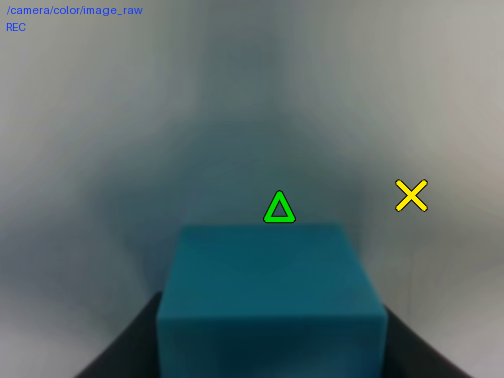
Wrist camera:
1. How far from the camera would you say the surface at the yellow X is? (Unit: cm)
10.4 cm
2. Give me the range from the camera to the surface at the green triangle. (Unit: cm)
10.5 cm
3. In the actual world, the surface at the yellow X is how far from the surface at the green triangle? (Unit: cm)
3.5 cm
